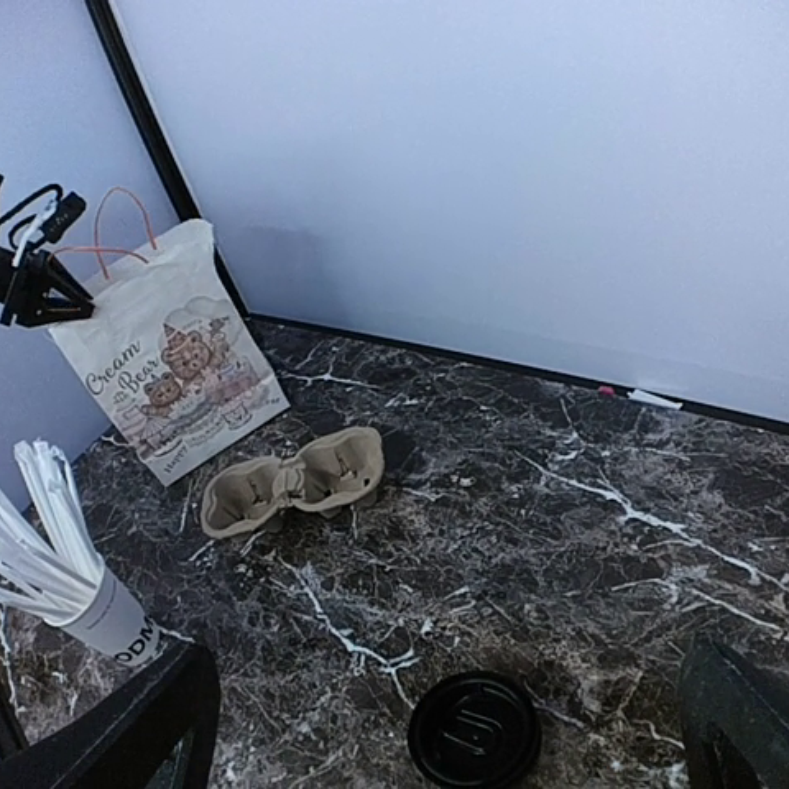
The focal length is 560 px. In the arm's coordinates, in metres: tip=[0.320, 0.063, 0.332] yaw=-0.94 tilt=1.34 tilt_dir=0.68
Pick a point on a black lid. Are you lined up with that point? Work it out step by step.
Black lid: pixel (474, 735)
Going straight down, the gripper lands: below the image
Error right in the image ≈ -0.049 m
Error up in the image ≈ 0.077 m
Image right, in the arm's axes = (cos(yaw), sin(yaw)) = (cos(-0.94), sin(-0.94)) = (0.590, -0.808)
Image up, in the arm's axes = (-sin(yaw), cos(yaw)) = (0.808, 0.590)
Move = error right * image right + error up * image up = -0.049 * (0.590, -0.808) + 0.077 * (0.808, 0.590) = (0.033, 0.085) m
Target = tip + move = (0.320, 0.063) + (0.033, 0.085) = (0.353, 0.148) m
Distance to move = sqrt(0.033^2 + 0.085^2) = 0.091 m
Lined up (within 0.02 m)? 0.091 >= 0.02, so no
